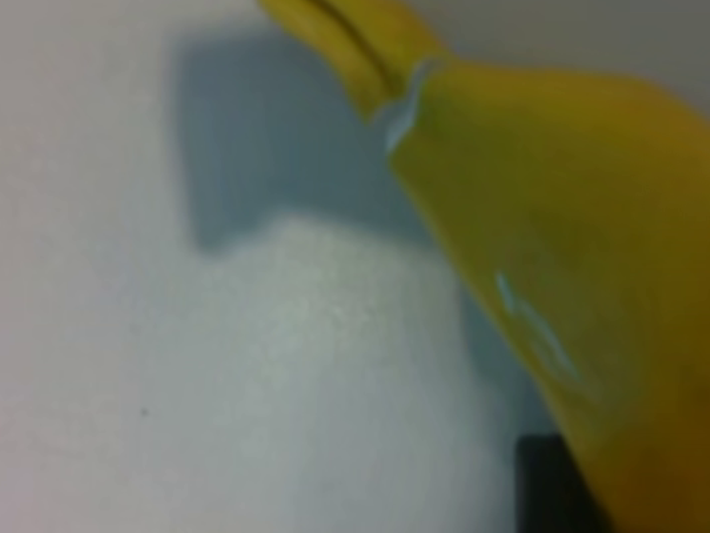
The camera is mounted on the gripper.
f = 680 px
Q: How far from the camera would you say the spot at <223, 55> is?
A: 13.4 centimeters.
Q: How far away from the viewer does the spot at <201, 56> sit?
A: 13.5 centimeters.
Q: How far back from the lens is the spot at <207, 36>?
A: 13.4 centimeters.
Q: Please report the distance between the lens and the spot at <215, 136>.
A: 13.9 centimeters.
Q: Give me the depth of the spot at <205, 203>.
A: 14.4 centimeters.
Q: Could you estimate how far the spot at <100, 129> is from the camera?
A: 14.1 centimeters.
